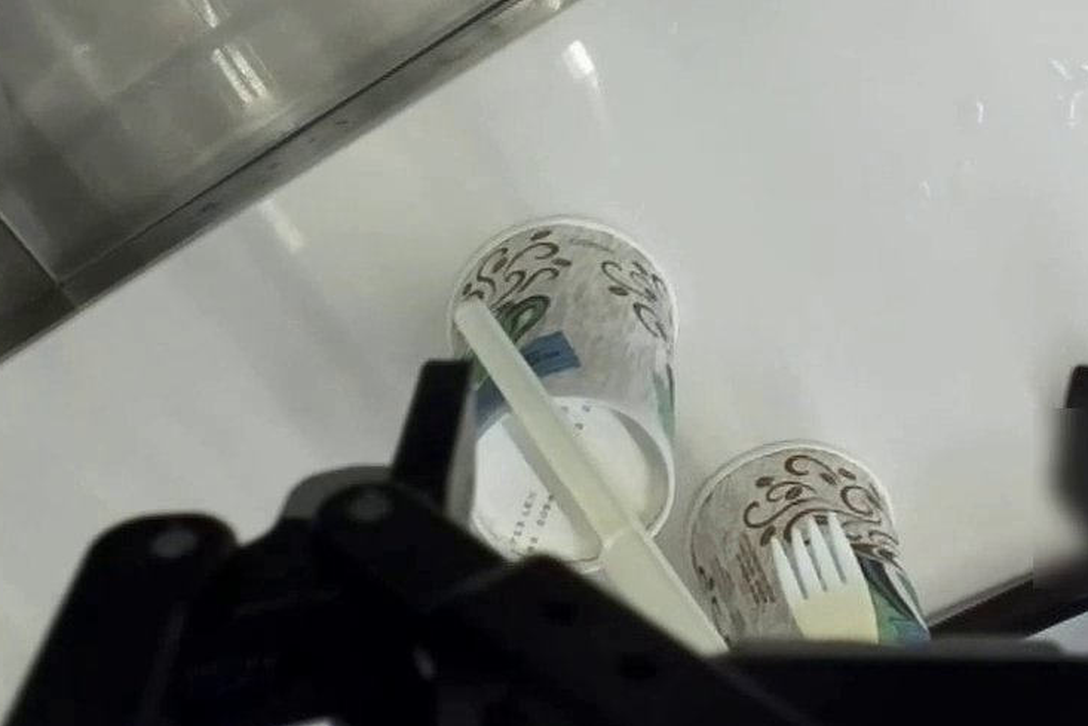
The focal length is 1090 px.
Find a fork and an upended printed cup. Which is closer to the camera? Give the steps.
Fork: at (823, 578), depth ≈ 33.6 cm
Upended printed cup: at (790, 481), depth ≈ 42.0 cm
Depths: 33.6 < 42.0
Closer to the camera: fork
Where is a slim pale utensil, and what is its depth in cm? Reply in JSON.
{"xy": [631, 560], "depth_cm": 31.8}
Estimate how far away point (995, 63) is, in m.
0.384
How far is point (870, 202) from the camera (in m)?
0.403
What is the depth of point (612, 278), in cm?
37.4
